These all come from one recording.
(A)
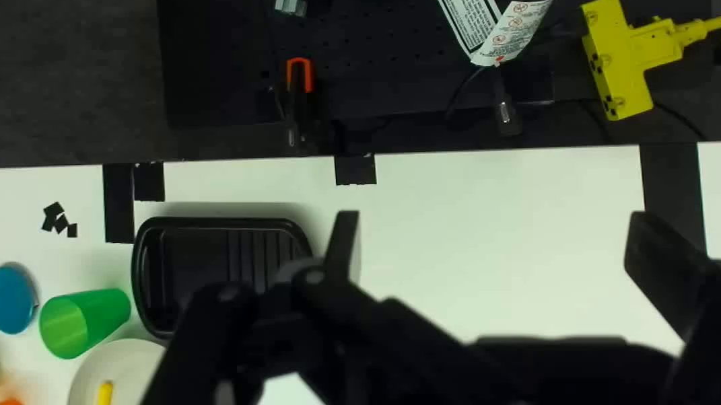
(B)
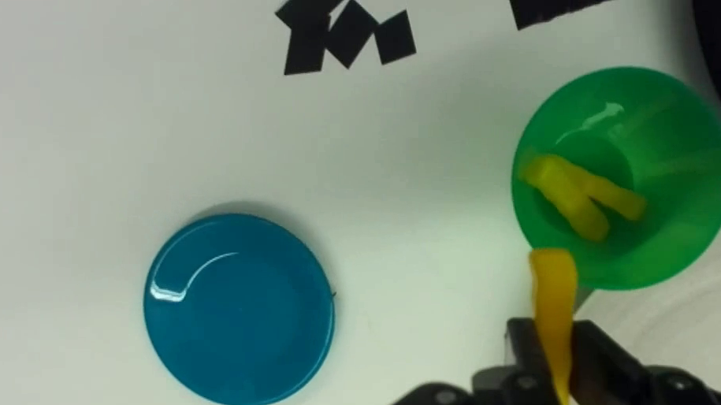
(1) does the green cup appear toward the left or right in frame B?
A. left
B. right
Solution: B.
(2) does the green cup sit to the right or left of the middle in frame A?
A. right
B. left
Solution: B.
